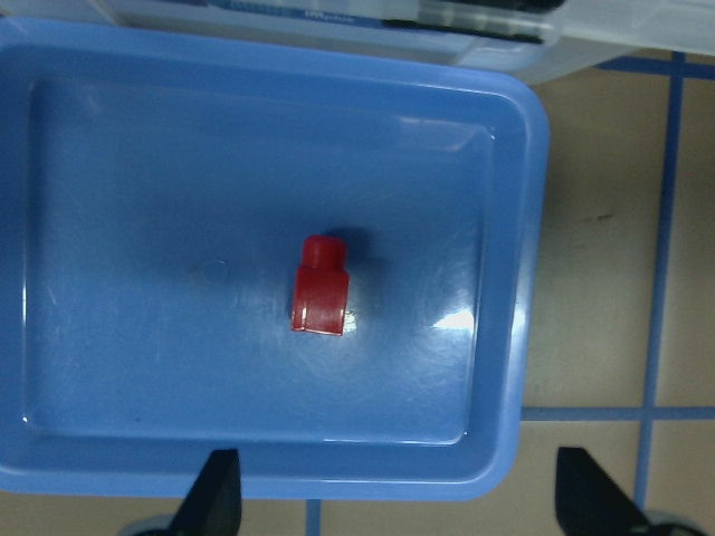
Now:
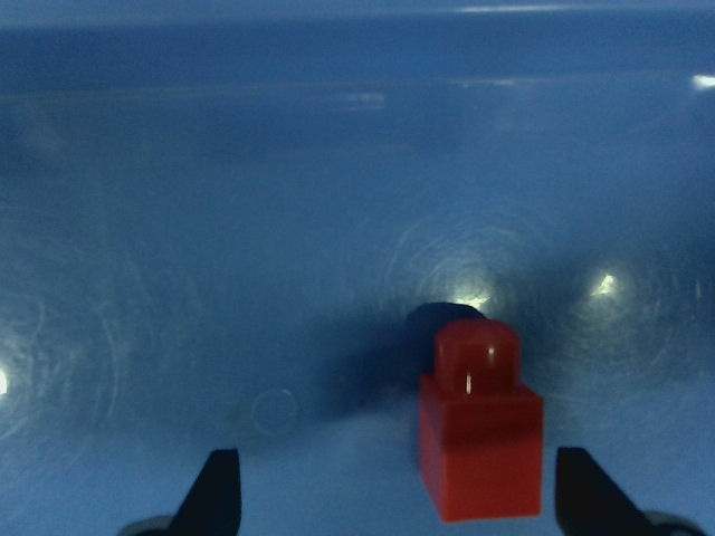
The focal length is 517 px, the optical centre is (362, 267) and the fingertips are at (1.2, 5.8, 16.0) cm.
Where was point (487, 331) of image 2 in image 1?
[333, 240]
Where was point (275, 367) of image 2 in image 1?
[218, 248]
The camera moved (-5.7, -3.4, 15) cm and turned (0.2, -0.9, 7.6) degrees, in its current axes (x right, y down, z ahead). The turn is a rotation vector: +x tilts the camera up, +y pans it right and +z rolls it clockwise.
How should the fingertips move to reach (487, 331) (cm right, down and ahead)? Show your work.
Match in image 1: (333, 240)
Lens distortion: small
Corrected for the turn = (333, 240) rotated by (-0.2, 0.9, -7.6) degrees = (338, 245)
Parallax in x = 338 - 487 = -149 px
Pixels from centre = 338 - 362 = -24 px
Depth = (focal length * move right - pixels from centre * move ahead) / parallax = (517 * (-5.7) - (-24) * 15) / (-149) = (-2946.9 - (-360)) / (-149) = -2586.9 / (-149) = 17.4 cm
Right of the camera = (x - centre x) * depth / focal length = (487 - 362) * 17.4 / 517 = 4.2 cm
Down from the camera = (y - centre y) * depth / focal length = (331 - 267) * 17.4 / 517 = 2.2 cm
From the fingertips = (right, down, depth) - fingertips = (4.2, 2.2, 17.4) - (1.2, 5.8, 16.0) = (3.0, -3.6, 1.4) cm
Is that point where the fingertips would close? no
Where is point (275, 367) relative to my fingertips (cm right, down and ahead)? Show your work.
Match in image 1: (218, 248)
Lens distortion: small
Corrected for the turn = (218, 248) rotated by (-0.2, 0.9, -7.6) degrees = (226, 268)
Parallax in y = 268 - 367 = -99 px
Pixels from centre = 268 - 267 = 1 px
Depth = (focal length * move down - pixels from centre * move ahead) / parallax = (517 * (-3.4) - 1 * 15) / (-99) = (-1757.8 - 15) / (-99) = -1772.8 / (-99) = 17.9 cm
Right of the camera = (x - centre x) * depth / focal length = (275 - 362) * 17.9 / 517 = -3.0 cm
Down from the camera = (y - centre y) * depth / focal length = (367 - 267) * 17.9 / 517 = 3.5 cm
From the fingertips = (right, down, depth) - fingertips = (-3.0, 3.5, 17.9) - (1.2, 5.8, 16.0) = (-4.2, -2.3, 1.9) cm
Is that point where the fingertips would close? no
